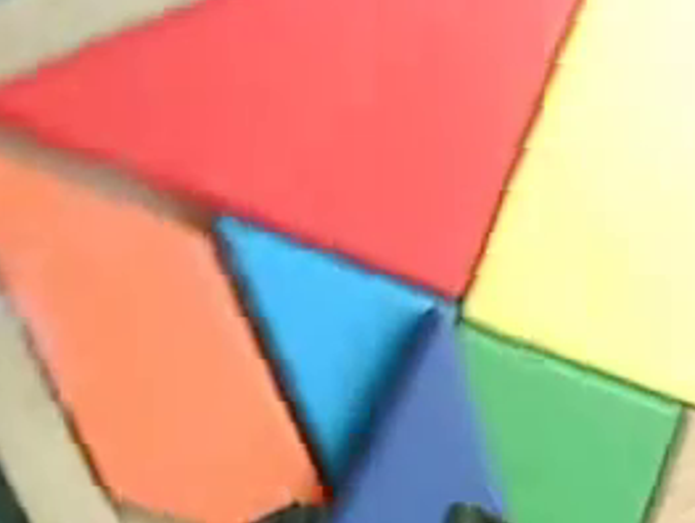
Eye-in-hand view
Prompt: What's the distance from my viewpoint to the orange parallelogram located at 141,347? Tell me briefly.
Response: Depth: 15.7 centimetres.

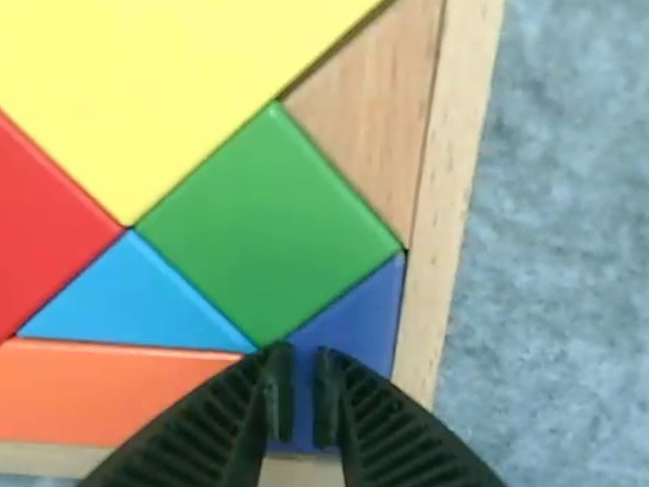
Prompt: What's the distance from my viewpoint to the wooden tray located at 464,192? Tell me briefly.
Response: Depth: 10.9 centimetres.

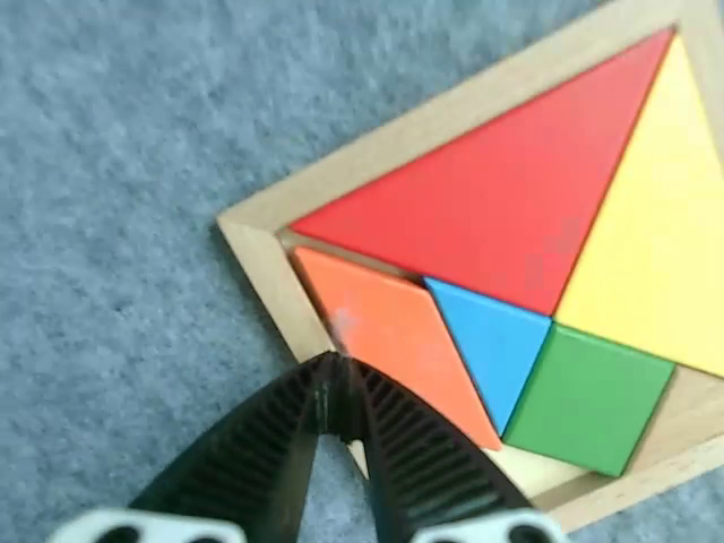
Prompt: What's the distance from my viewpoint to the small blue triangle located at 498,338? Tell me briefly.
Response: Depth: 12.8 centimetres.

